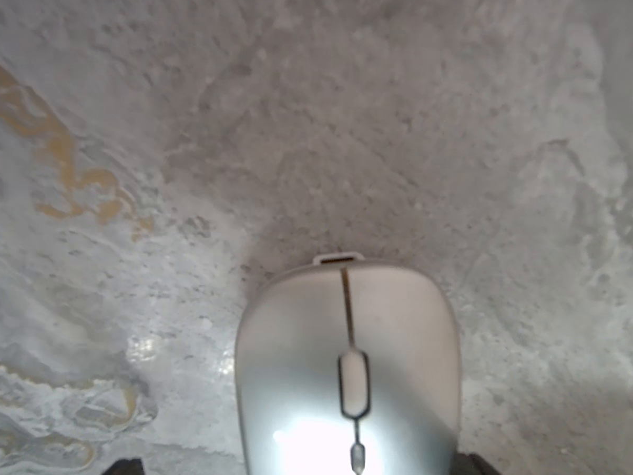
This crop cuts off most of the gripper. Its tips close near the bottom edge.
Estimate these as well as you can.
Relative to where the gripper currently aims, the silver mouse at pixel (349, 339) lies 1.2 cm to the right and 3.7 cm up.
